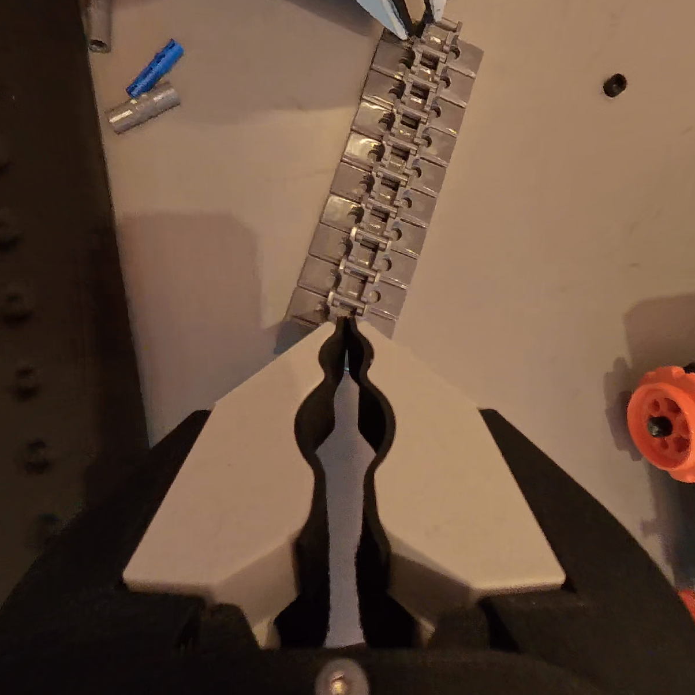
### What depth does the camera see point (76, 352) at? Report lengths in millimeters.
139 millimeters

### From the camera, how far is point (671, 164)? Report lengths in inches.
7.6 inches

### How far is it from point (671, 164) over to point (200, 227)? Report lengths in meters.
0.188 meters

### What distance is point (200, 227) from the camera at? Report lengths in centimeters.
16.5 centimeters

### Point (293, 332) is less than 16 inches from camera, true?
yes

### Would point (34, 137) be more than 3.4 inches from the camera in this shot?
yes

